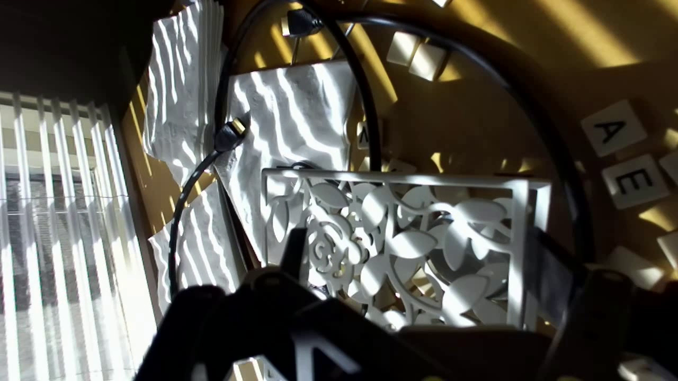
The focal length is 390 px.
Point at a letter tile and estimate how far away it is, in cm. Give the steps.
Position in the image: (635, 181)
Edges: (627, 160), (642, 203)
Apparent size = sqrt((642 - 627)^2 + (203 - 160)^2) = 46 px
True size: about 1.9 cm
Depth = focal length * true size / apparent size = 390 * 1.9 / 46 = 16.1 cm
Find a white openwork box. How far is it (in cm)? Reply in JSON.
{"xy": [413, 245], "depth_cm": 17.8}
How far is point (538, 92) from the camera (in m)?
0.197
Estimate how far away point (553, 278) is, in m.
0.132
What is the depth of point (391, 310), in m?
0.190
